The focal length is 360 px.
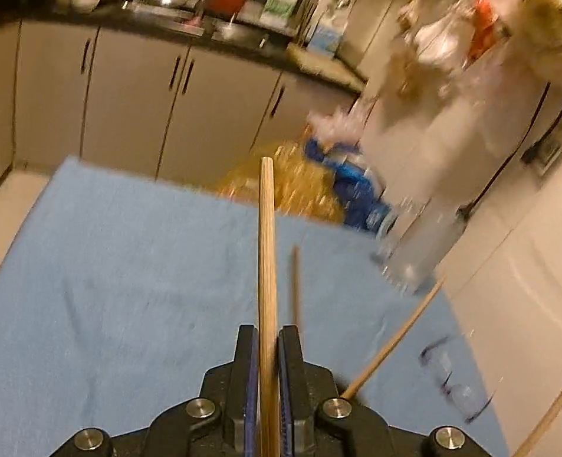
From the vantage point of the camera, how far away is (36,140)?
1.321 m

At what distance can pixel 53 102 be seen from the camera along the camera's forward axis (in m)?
1.225

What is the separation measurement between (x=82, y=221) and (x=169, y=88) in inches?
40.52

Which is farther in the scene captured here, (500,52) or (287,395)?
(500,52)

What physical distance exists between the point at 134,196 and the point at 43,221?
0.479 feet

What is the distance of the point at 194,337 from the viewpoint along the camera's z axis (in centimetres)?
37.8

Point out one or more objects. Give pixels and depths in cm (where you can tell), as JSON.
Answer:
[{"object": "blue cloth", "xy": [107, 298], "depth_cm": 36.5}, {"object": "wooden chopstick", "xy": [266, 263]}]

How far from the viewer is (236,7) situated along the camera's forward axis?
5.165 ft

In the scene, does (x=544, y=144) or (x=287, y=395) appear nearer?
(x=287, y=395)

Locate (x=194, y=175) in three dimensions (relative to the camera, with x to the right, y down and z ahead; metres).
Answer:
(-0.383, -0.236, 1.572)

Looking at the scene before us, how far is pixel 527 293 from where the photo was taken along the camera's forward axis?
582mm

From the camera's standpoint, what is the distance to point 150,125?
138.5 cm

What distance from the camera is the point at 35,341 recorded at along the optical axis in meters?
0.288

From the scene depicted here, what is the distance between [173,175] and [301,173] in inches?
35.94

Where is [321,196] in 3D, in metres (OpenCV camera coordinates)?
(0.108, -0.085, 0.959)

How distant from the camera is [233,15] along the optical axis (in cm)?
157.1

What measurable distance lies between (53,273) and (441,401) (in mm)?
532

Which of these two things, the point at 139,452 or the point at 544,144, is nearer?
the point at 139,452
